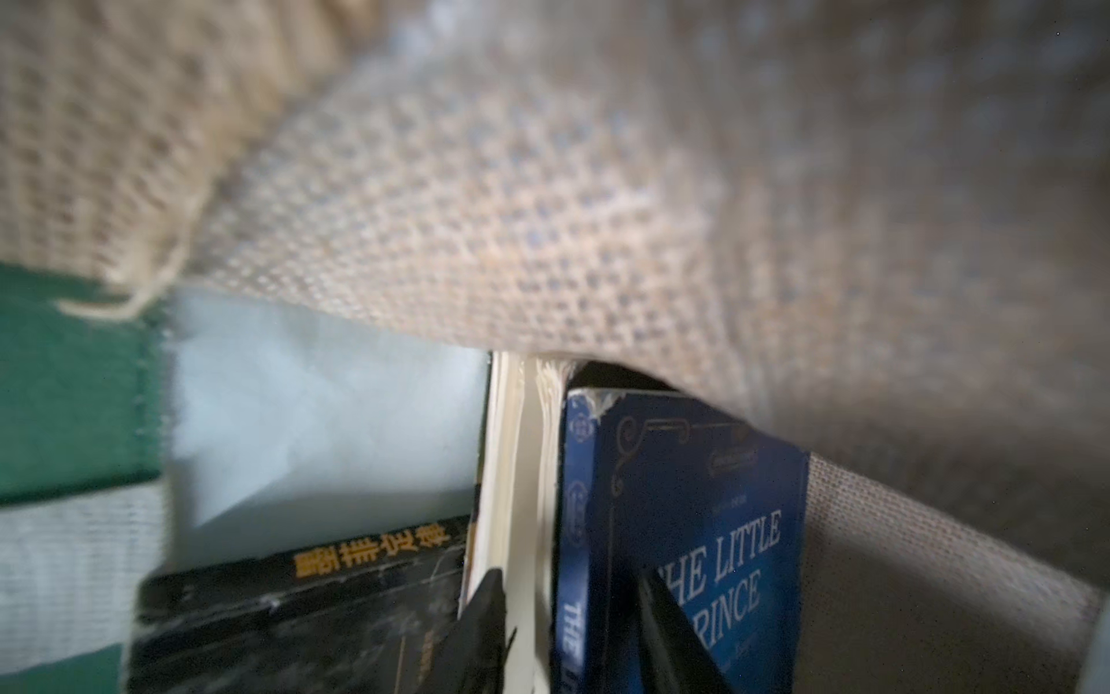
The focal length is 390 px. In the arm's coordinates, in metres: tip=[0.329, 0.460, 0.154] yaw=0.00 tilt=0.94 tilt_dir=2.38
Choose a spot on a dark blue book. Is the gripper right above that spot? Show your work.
Dark blue book: pixel (684, 490)
Spot straight below the gripper: (559, 577)
Gap right in the picture ≈ 0.020 m
Gap up in the picture ≈ 0.019 m
Picture right, in the arm's axes = (cos(yaw), sin(yaw)) = (cos(0.00), sin(0.00)) = (1.000, 0.000)
Picture up, in the arm's axes = (-sin(yaw), cos(yaw)) = (0.000, 1.000)
Move = gap right * picture right + gap up * picture up = 0.020 * (1.000, 0.000) + 0.019 * (0.000, 1.000) = (0.020, 0.019) m
Goal = tip + move = (0.329, 0.460) + (0.020, 0.019) = (0.349, 0.479) m
Distance to move = sqrt(0.020^2 + 0.019^2) = 0.028 m
Lined up (within 0.02 m)? 0.028 >= 0.02, so no
